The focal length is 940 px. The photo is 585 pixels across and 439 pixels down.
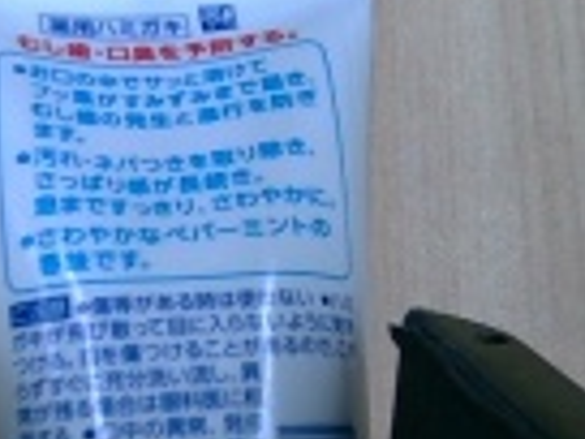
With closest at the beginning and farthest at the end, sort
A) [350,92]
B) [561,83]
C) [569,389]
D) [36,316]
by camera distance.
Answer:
1. [569,389]
2. [36,316]
3. [350,92]
4. [561,83]

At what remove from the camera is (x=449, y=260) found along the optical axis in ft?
0.454

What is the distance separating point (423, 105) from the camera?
0.462 ft

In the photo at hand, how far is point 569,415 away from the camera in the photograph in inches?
3.17

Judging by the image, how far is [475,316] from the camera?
13.8 centimetres

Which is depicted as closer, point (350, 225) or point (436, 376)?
point (436, 376)

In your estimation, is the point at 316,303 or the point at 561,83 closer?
the point at 316,303

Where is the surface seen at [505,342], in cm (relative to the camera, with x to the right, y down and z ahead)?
(2.0, 1.2, 9.5)

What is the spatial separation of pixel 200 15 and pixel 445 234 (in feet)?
0.152

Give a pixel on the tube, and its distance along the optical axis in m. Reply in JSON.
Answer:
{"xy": [174, 333], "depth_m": 0.106}

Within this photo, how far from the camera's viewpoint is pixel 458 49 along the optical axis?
14.3cm

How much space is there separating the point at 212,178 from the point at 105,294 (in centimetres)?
1.9

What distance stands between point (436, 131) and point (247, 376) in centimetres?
5.1

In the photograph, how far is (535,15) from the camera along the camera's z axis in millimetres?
147

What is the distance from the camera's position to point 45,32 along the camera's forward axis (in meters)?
0.117

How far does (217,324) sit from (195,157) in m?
0.021

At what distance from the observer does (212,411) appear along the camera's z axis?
0.345 feet

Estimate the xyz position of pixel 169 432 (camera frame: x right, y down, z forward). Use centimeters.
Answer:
(-1.4, 2.4, 10.3)
